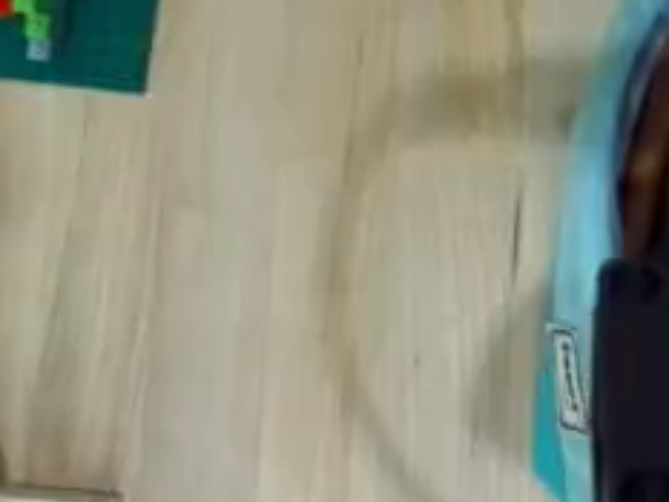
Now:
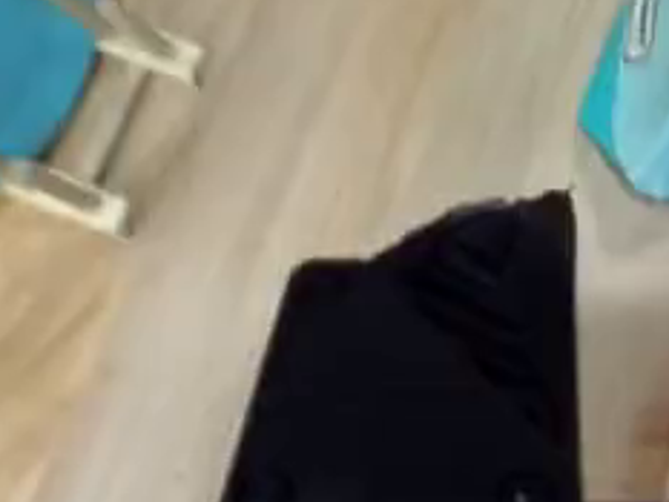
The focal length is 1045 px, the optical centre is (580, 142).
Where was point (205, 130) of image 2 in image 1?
out of view
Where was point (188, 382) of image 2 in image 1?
out of view
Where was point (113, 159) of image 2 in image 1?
out of view
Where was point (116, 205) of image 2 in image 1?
out of view
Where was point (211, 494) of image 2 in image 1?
out of view
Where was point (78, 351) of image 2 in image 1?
out of view
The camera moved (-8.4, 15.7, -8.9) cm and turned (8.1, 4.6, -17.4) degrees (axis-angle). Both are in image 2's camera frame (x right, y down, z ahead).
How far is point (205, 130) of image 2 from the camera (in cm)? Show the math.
Same point in image 1: out of view, so can't triangulate
Estimated depth ~ 43.5 cm
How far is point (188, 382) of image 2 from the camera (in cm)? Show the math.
Same point in image 1: out of view, so can't triangulate
Estimated depth ~ 41.0 cm
